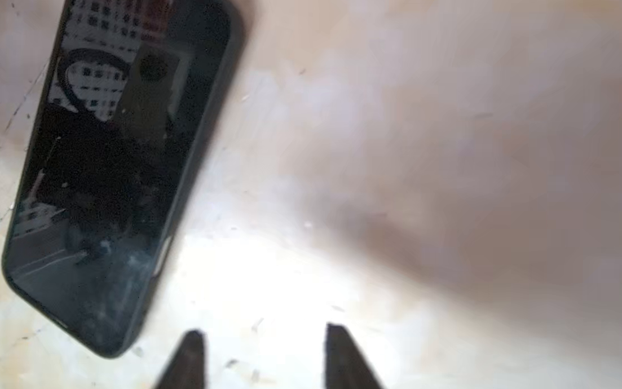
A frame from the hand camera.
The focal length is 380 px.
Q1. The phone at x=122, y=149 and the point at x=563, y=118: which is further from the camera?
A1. The phone at x=122, y=149

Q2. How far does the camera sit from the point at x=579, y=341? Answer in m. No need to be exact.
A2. 0.14 m

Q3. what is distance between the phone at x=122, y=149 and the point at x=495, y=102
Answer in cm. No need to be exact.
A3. 14 cm

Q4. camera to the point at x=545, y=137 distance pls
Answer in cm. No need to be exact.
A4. 13 cm

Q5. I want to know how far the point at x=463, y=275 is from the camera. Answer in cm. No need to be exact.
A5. 14 cm

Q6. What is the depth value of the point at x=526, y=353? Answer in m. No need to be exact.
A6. 0.14 m

